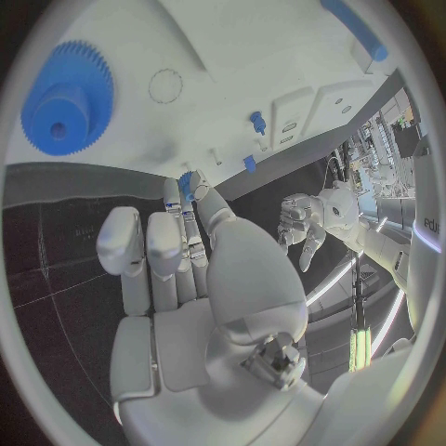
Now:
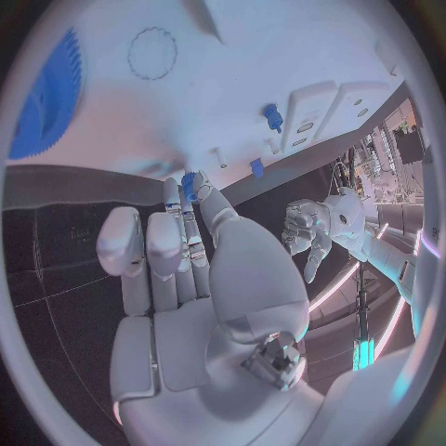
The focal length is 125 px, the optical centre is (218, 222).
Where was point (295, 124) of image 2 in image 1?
[278, 125]
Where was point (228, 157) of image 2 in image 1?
[222, 155]
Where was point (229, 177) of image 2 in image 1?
[224, 172]
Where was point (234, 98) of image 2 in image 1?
[224, 109]
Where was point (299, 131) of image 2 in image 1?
[284, 131]
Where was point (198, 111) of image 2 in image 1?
[196, 121]
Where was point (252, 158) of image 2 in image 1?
[244, 155]
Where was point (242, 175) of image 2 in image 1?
[237, 170]
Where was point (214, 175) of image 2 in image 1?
[211, 171]
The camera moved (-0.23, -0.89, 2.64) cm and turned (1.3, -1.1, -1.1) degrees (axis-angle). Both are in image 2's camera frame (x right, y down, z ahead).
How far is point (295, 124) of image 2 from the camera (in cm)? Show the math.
Same point in image 1: (278, 125)
Lens distortion: too large to triangulate
Depth by eye ~ 10.9 cm
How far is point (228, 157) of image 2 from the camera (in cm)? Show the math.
Same point in image 1: (222, 155)
Lens distortion: too large to triangulate
Depth by eye ~ 16.2 cm
